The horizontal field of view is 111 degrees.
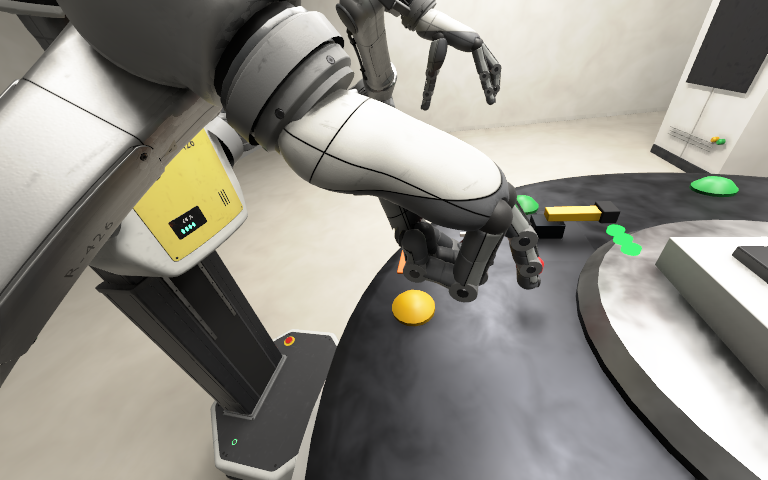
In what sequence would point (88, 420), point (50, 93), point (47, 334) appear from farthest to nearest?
point (47, 334)
point (88, 420)
point (50, 93)

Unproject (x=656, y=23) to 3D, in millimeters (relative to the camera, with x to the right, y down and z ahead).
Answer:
(3343, -2656, 3309)

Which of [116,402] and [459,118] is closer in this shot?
[116,402]

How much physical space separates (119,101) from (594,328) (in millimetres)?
489

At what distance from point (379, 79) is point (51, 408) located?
2.28m

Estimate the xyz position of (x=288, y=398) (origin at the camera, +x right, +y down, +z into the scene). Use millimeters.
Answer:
(-357, 593, 1010)

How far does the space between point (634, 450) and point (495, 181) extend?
328mm

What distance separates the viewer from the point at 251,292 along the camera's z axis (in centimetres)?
192.9

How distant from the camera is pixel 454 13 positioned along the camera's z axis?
363.8 cm

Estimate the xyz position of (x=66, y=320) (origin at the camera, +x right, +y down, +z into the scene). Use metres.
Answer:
(-2.333, 0.591, 1.982)

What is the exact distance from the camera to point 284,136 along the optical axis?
114mm

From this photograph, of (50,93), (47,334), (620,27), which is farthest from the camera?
(620,27)

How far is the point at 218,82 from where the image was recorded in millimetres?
112

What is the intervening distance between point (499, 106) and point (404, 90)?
4.913ft

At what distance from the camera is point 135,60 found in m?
0.12

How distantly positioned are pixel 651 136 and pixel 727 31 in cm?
129.2

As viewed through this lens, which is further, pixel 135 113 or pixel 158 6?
pixel 135 113

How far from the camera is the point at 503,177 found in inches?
5.29

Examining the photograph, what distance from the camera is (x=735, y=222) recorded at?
0.45 m

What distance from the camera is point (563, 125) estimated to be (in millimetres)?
3920

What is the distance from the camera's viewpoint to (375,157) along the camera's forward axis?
0.11 meters

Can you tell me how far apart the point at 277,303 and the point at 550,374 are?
1.75 m

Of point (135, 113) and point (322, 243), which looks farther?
point (322, 243)
